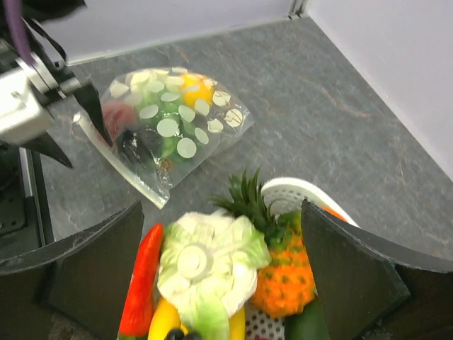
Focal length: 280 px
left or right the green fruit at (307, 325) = right
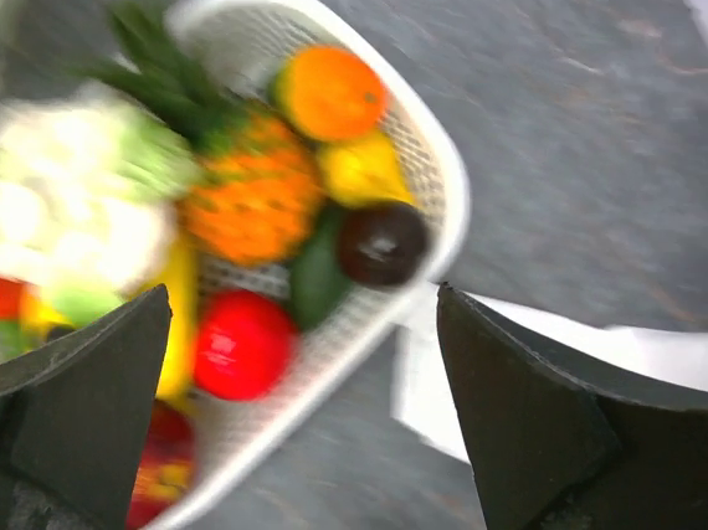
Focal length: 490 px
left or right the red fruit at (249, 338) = left
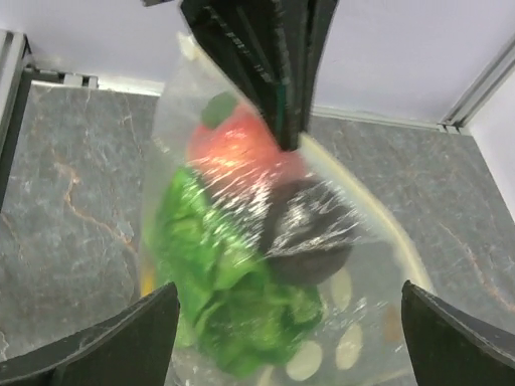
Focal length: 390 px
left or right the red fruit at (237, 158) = left
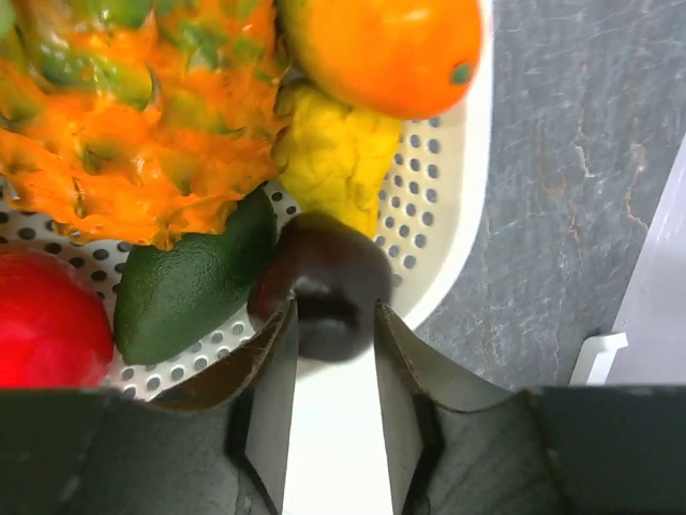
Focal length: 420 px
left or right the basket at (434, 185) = right
